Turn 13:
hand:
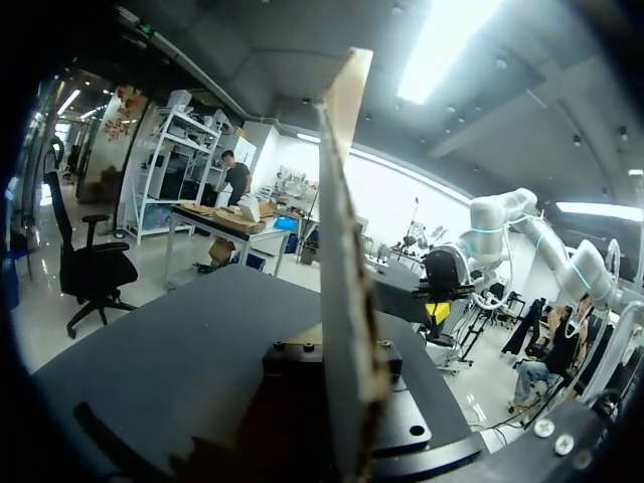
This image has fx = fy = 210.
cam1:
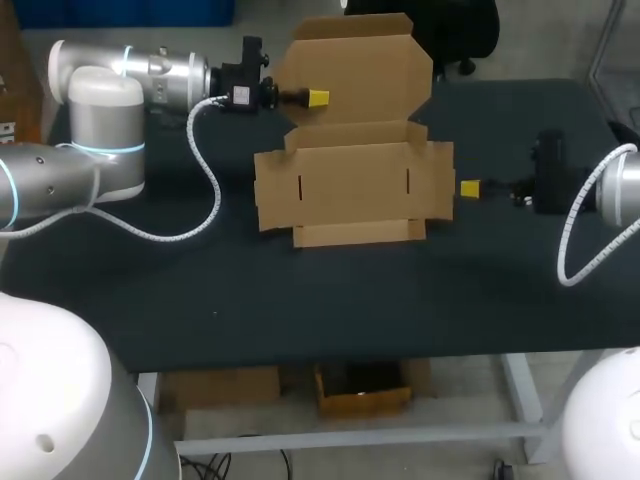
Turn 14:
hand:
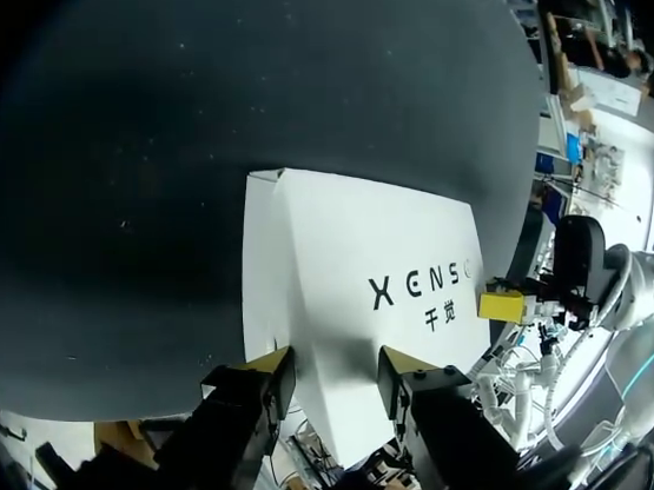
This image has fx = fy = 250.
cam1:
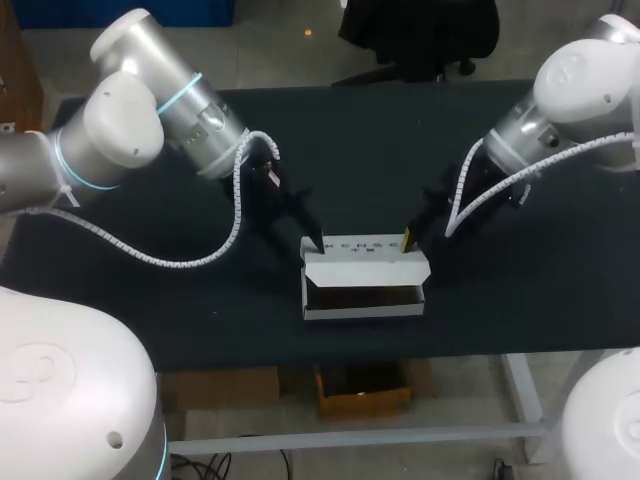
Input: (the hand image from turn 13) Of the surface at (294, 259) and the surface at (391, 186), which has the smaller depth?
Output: surface at (294, 259)
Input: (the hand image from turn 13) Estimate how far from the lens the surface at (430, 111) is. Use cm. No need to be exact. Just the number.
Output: 265
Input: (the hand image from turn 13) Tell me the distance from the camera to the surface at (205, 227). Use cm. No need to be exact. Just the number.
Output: 127
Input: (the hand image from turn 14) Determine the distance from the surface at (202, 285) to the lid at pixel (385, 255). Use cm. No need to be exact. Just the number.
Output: 11
